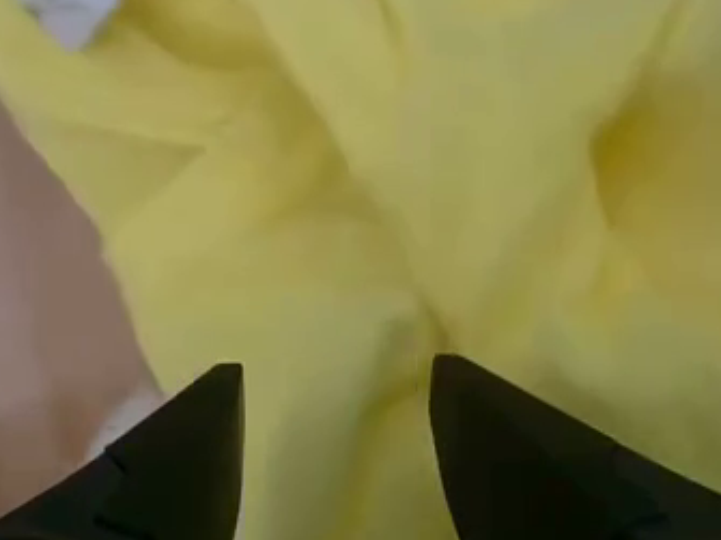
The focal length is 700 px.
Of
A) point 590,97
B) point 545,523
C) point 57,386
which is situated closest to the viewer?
point 545,523

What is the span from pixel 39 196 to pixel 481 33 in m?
0.203

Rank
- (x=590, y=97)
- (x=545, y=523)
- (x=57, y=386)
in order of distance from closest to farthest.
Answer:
(x=545, y=523), (x=590, y=97), (x=57, y=386)

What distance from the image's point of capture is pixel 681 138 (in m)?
0.171

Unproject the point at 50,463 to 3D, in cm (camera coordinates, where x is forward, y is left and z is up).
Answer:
(27.2, 12.7, -7.9)

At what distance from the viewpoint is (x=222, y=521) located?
82 millimetres

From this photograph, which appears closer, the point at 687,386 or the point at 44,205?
the point at 687,386

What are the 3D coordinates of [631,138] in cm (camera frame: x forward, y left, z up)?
(17.3, -6.4, 3.1)

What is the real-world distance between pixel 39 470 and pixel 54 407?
0.028 meters

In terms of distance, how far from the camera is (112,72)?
0.184 metres

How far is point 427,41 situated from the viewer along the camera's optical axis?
6.14 inches

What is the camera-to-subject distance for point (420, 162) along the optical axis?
0.509ft

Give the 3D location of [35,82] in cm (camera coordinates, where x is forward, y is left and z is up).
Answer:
(18.4, 9.0, 5.2)

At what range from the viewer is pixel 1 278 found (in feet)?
0.944

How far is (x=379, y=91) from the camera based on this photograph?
0.155 m

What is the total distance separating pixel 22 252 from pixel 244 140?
0.156m

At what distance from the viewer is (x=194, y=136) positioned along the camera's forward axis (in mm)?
181

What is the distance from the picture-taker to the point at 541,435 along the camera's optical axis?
0.078 m

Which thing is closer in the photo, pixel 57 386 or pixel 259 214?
pixel 259 214

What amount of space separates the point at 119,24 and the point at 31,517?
158mm

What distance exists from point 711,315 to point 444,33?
0.088 meters

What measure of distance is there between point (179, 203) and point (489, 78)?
0.273ft
